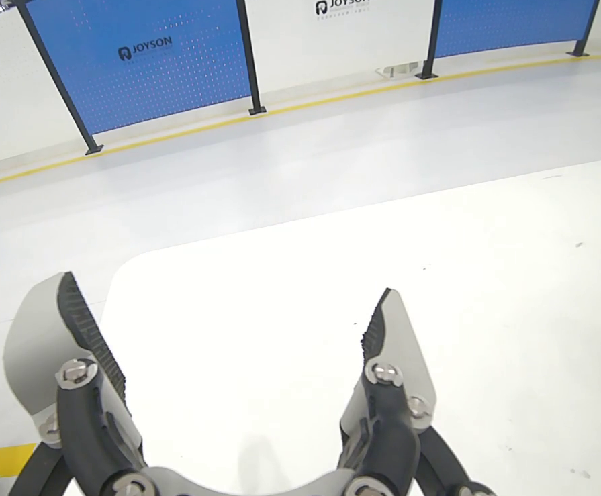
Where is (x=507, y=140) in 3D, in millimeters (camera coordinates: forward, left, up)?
(2035, -1161, 600)

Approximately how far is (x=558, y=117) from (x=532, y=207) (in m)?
2.29

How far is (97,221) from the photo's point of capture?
179.4cm

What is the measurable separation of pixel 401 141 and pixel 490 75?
1.30 meters

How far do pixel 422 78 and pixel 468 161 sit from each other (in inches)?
53.56

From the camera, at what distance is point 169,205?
1856mm

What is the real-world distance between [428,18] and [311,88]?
0.94m

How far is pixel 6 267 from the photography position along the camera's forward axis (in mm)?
1552

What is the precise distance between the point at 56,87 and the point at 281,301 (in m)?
2.94

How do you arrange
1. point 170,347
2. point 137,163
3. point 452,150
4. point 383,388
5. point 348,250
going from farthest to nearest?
point 137,163 → point 452,150 → point 348,250 → point 170,347 → point 383,388

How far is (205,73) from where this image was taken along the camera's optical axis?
2478mm

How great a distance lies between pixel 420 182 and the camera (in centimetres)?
180.4

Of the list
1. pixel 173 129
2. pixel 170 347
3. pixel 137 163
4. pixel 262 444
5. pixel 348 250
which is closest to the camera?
pixel 262 444

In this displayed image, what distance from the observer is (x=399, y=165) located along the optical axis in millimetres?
1938

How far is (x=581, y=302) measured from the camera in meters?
0.34

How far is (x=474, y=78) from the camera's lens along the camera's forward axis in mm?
2812

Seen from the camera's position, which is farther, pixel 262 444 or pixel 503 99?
pixel 503 99

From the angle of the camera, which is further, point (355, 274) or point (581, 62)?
point (581, 62)

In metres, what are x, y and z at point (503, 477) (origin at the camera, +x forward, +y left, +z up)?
(0.226, -0.147, -0.163)

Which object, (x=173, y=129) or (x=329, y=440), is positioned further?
(x=173, y=129)

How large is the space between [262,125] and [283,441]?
2566 mm

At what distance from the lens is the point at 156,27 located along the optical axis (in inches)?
87.89

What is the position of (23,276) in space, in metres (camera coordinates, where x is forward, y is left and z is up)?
(1.485, 1.481, -0.133)
